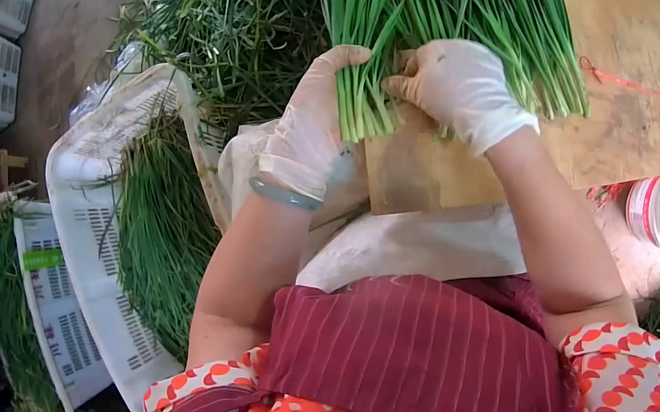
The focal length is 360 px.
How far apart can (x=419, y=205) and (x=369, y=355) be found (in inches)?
7.33

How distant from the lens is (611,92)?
0.993 feet

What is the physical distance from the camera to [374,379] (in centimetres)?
20.0

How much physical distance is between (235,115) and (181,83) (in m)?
0.12

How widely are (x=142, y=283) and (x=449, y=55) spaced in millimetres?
795

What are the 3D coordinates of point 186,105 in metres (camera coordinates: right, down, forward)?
(-0.245, -0.159, 0.558)

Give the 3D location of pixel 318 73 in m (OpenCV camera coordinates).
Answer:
(-0.011, -0.113, 0.297)

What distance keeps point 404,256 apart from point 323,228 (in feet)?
0.38

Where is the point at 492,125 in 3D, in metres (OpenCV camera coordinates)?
(0.111, -0.054, 0.225)

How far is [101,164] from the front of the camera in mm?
796

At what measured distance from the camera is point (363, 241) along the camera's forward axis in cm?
38.5

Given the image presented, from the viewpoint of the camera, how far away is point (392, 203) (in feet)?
1.19

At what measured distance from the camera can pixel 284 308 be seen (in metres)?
0.27

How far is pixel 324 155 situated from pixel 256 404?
0.21 m

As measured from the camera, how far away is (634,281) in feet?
2.24

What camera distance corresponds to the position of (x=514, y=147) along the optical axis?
0.23 meters

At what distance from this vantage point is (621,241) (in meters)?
0.69

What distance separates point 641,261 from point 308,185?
92.2cm
